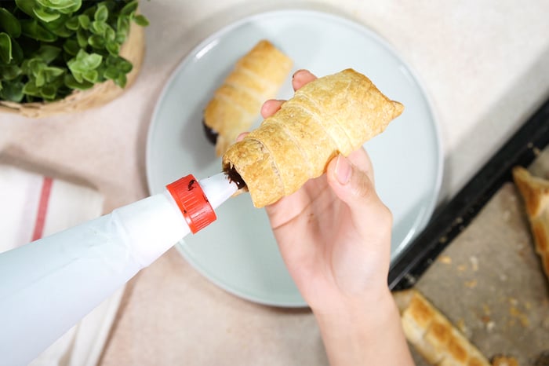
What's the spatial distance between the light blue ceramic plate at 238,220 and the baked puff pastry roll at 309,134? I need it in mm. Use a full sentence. The baked puff pastry roll at 309,134 lies at a distance from the light blue ceramic plate at 238,220 of about 197 mm.
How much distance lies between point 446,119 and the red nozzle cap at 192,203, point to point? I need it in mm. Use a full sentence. The distance of point 446,119 from the red nozzle cap at 192,203 is about 347 mm.
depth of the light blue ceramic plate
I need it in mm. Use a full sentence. The camera is separated from the light blue ceramic plate by 609 mm.
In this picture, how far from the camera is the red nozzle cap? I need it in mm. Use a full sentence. The depth at the red nozzle cap is 387 mm.
